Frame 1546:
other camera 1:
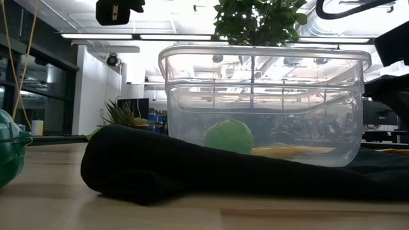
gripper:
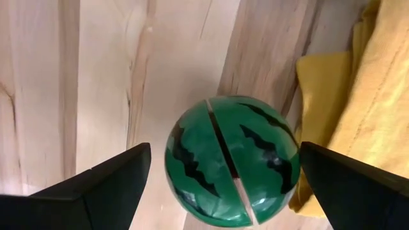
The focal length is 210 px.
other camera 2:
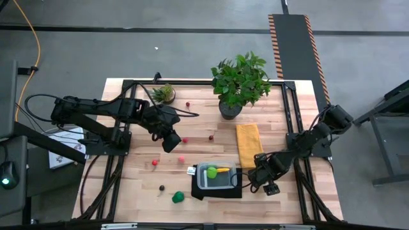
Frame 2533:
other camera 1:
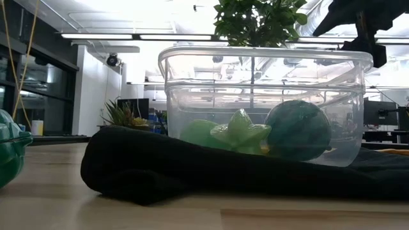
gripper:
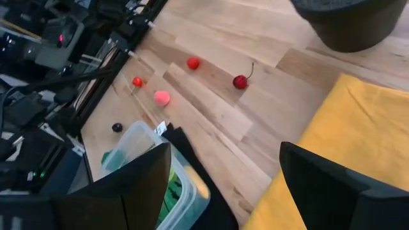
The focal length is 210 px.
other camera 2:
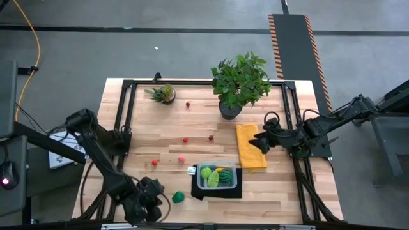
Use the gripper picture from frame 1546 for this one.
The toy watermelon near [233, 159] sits 75 millimetres from the camera.
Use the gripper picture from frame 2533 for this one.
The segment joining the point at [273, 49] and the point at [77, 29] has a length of 925 millimetres.
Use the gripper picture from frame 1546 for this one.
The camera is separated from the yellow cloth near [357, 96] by 103 millimetres.
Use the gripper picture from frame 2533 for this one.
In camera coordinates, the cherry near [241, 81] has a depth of 335 millimetres.
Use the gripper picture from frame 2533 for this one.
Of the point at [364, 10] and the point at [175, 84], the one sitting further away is the point at [175, 84].
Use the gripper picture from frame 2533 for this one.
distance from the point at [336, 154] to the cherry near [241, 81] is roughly 170 millimetres
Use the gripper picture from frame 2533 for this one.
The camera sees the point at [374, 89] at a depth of 223 millimetres.
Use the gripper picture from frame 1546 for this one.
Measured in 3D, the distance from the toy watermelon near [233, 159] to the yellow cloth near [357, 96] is 76 millimetres.
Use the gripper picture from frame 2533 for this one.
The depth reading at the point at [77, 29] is 899 millimetres.
